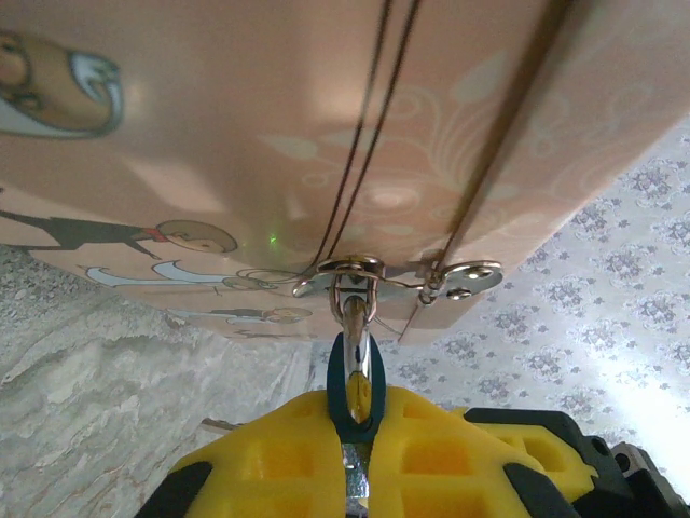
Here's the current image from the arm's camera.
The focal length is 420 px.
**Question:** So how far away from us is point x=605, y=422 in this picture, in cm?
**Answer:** It's roughly 66.5 cm from the lens.

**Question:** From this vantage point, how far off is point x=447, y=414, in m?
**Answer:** Roughly 0.078 m.

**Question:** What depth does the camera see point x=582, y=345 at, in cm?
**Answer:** I'd say 63.6 cm.

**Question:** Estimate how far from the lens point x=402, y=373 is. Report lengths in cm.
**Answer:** 69.1 cm, roughly.

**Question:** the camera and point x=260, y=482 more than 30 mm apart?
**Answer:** Yes

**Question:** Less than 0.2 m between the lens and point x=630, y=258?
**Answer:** No

